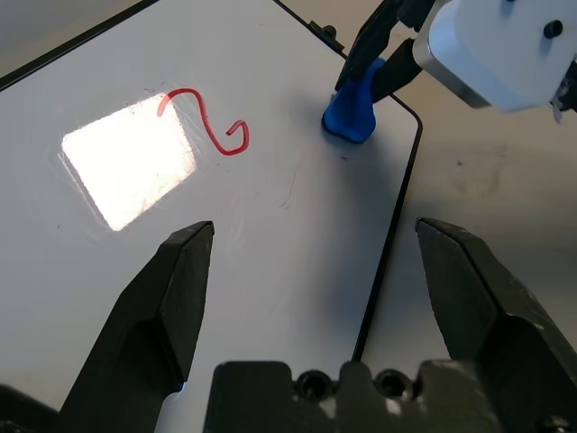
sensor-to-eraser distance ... 24 cm
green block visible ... false
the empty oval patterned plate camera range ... can't see any empty oval patterned plate
